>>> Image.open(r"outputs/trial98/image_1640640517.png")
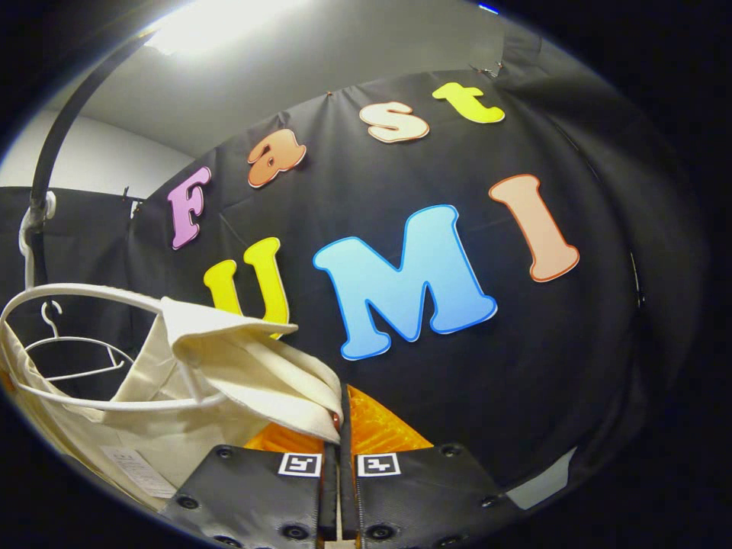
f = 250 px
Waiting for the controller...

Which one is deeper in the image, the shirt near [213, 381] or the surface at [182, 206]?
surface at [182, 206]
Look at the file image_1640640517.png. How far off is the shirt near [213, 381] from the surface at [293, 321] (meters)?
0.490
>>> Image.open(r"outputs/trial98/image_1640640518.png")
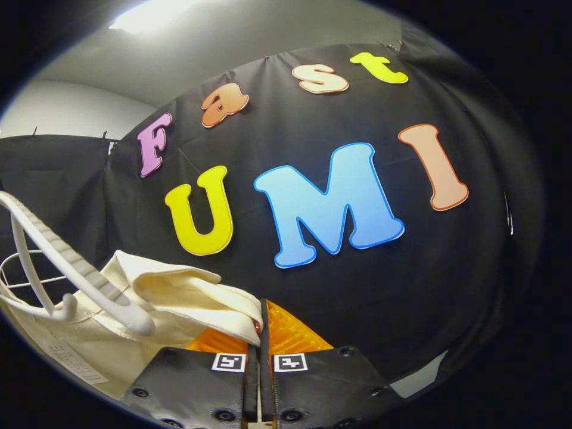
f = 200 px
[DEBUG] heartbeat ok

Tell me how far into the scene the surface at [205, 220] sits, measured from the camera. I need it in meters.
0.579
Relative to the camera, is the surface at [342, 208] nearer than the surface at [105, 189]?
Yes.
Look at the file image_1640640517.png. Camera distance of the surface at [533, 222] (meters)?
0.483
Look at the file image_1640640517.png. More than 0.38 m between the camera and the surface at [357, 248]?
Yes.
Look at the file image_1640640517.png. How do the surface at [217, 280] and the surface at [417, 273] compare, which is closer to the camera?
surface at [417, 273]
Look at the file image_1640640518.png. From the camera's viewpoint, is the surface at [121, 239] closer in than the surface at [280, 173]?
No.
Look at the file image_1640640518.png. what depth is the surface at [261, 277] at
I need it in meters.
0.510
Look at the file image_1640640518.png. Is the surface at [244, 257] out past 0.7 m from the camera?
No.
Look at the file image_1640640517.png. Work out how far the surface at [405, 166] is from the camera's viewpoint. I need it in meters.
0.561
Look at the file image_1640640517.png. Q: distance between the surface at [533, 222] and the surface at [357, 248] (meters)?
0.450
